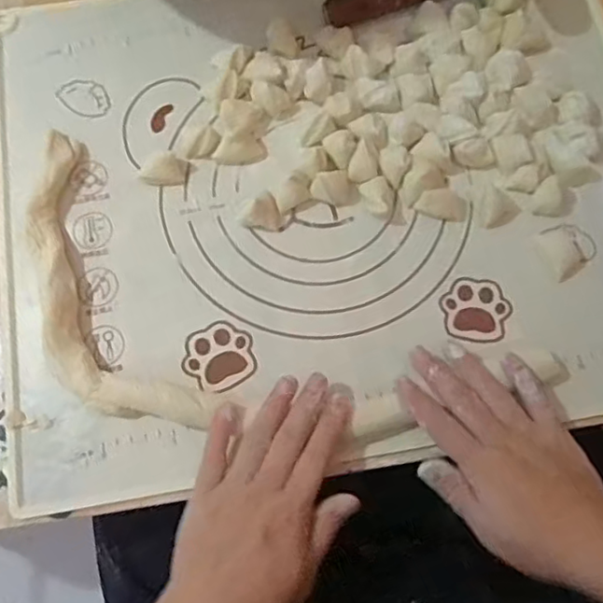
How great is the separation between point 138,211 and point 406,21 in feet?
0.875

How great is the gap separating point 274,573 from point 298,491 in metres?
0.047

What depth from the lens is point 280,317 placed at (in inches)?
17.37

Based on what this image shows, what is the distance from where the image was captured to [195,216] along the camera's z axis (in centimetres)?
46.0

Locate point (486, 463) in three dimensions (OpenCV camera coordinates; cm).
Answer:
(11.6, 10.1, 38.5)

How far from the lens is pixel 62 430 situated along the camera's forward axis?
415mm

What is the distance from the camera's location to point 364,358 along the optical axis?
17.05 inches

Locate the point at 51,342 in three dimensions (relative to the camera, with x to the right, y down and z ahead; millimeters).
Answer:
(-169, 27, 416)

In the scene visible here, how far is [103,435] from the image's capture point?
0.417 m

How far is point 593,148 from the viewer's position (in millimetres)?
464

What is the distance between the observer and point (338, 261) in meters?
0.452

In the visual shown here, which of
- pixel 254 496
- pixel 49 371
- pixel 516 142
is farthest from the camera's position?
pixel 516 142

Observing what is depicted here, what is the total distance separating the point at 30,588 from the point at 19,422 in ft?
1.992

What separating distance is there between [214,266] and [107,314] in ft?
0.274

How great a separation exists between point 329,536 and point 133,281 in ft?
0.736

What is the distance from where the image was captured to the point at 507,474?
38.0 centimetres

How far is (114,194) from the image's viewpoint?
467 mm

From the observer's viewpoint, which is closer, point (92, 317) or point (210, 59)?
point (92, 317)

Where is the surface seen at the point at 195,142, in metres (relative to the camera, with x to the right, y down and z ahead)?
(-0.080, -0.121, 0.466)

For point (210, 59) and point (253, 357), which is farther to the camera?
point (210, 59)

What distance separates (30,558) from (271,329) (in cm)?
68.4

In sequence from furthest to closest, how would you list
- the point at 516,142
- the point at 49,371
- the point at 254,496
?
the point at 516,142, the point at 49,371, the point at 254,496

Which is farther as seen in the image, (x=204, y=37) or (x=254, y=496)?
(x=204, y=37)
